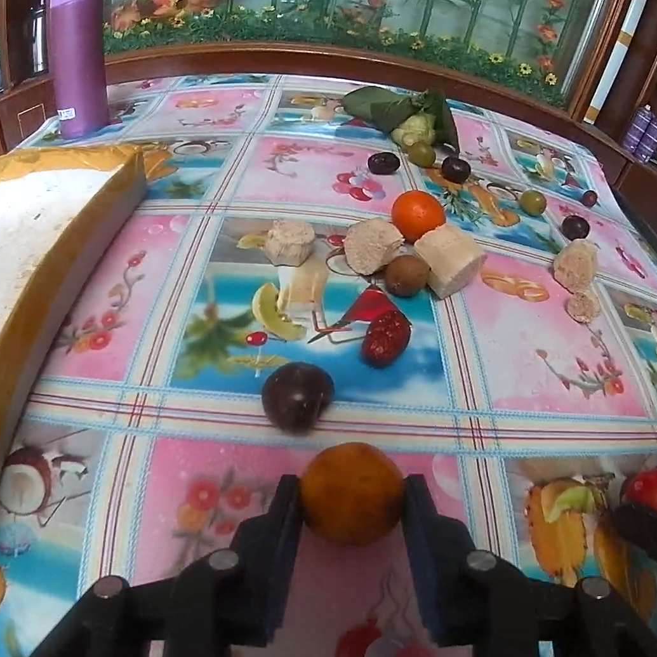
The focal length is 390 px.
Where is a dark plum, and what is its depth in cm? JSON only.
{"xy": [296, 394], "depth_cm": 13.8}
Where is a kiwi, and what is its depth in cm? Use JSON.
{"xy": [406, 275], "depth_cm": 19.0}
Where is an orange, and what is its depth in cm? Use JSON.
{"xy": [353, 492], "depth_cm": 10.3}
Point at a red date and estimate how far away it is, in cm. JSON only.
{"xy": [385, 339], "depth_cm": 16.7}
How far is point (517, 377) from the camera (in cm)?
18.8
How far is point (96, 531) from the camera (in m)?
0.112
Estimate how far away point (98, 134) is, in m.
0.293
